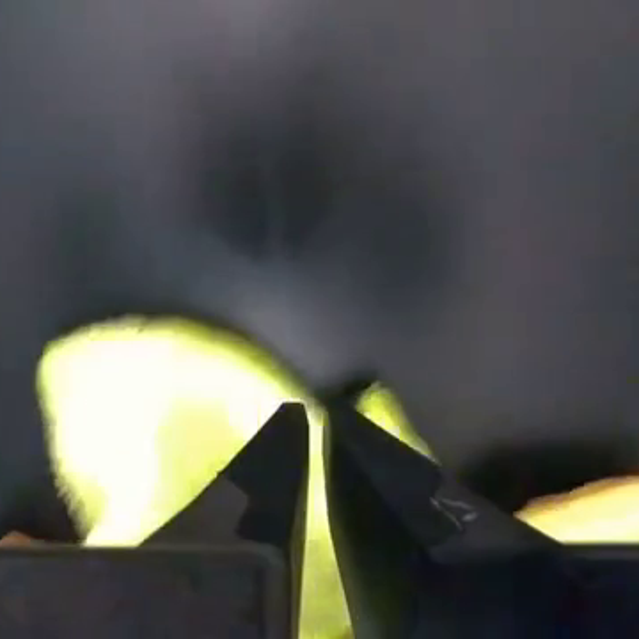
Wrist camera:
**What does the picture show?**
A dark two-fingered gripper is close to a bright yellow-green object, against a blurry grey background.

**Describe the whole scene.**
Two dark, pointed gripper fingers rise from the bottom of the view, with a bright, overexposed yellow-green object around and between them. Part of a pale yellow-orange object shows at the lower right. The background is a blurry grey with darker patches.

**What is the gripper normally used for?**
Grasping and holding things

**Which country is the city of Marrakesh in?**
Marrakesh is in Morocco.

**Could you estimate how far the point seen at column 155, row 412 is from the fingertips of the gripper, in cm? Answer in JSON.**
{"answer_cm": 5}

